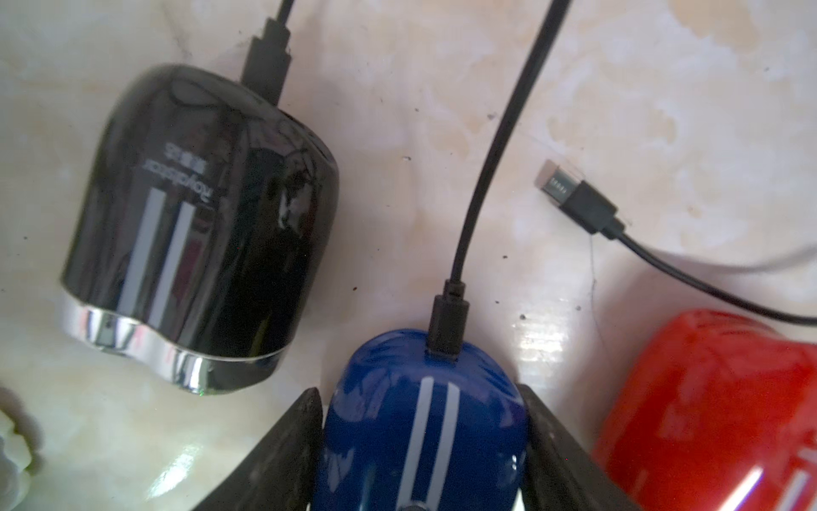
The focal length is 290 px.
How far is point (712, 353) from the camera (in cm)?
6.8
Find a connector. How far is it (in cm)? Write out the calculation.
Location: (571, 192)
Opposite edges: (542, 170), (620, 234)
Apparent size = sqrt((620 - 542)^2 + (234 - 170)^2) = 101 px
True size ≈ 2.8 cm
Depth = focal length * true size / apparent size = 290 * 2.8 / 101 = 8.0 cm
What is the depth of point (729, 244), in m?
0.09
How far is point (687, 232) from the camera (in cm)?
8.7
